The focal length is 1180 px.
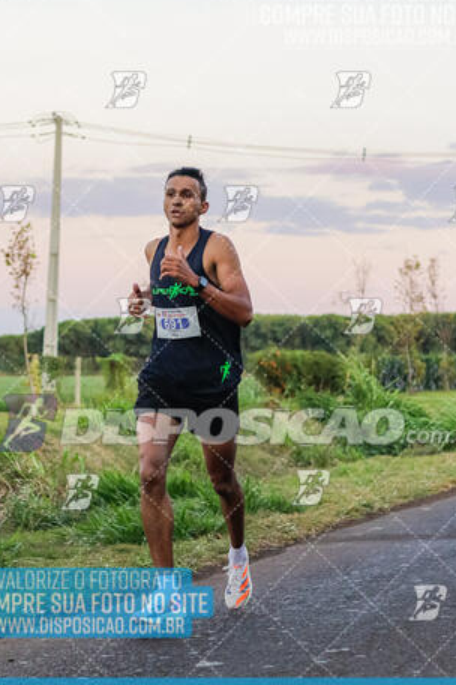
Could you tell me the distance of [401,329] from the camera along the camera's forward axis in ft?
86.1

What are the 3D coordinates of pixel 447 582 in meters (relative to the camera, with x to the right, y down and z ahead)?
(1.37, 1.49, 7.33)

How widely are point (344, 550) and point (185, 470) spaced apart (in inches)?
120

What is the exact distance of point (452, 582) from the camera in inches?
288

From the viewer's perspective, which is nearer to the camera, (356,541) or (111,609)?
(111,609)

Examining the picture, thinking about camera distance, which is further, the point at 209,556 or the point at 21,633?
the point at 209,556

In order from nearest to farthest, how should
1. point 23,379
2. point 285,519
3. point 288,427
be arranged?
point 285,519
point 288,427
point 23,379

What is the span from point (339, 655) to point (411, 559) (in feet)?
9.53

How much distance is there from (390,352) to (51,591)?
19070 mm

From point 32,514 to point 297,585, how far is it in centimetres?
323

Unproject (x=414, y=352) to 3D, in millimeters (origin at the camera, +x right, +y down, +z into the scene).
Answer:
(4156, 217, 26245)

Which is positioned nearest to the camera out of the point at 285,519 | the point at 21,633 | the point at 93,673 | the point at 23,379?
the point at 93,673

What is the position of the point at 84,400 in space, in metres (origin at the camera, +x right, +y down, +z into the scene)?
(-1.97, 0.80, 16.27)

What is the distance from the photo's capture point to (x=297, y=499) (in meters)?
11.4

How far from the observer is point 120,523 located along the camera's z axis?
922 cm

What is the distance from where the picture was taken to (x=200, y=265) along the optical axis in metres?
6.28

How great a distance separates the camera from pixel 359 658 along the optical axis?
5429 mm

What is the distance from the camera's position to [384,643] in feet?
18.8

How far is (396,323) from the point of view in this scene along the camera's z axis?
2648 centimetres

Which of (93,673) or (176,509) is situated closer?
(93,673)

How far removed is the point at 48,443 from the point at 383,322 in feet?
50.5

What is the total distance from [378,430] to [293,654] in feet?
38.7

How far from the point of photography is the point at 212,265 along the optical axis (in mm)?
6325
